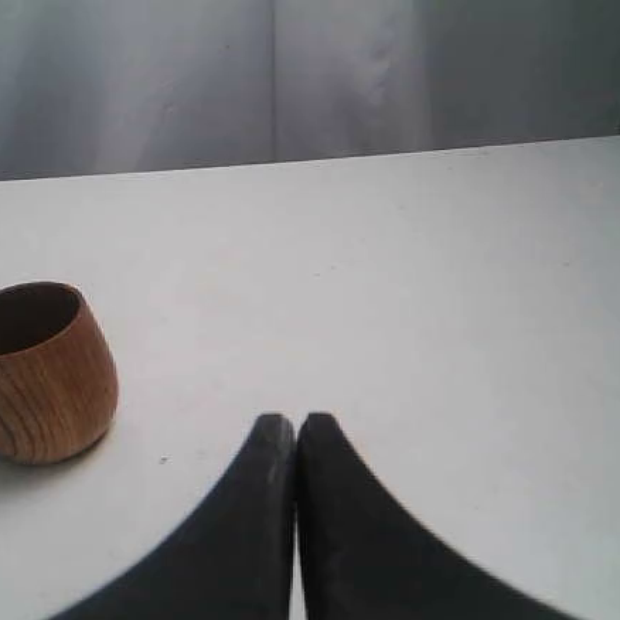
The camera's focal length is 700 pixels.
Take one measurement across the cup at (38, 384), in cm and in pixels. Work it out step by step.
True size ≈ 9.7 cm
Edge pixels: (6, 288), (64, 461)
Size in pixels = sqrt((64 - 6)^2 + (461 - 288)^2) = 182 px
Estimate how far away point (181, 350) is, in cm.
44.8
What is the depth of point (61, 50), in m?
0.839
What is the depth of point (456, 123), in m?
0.822
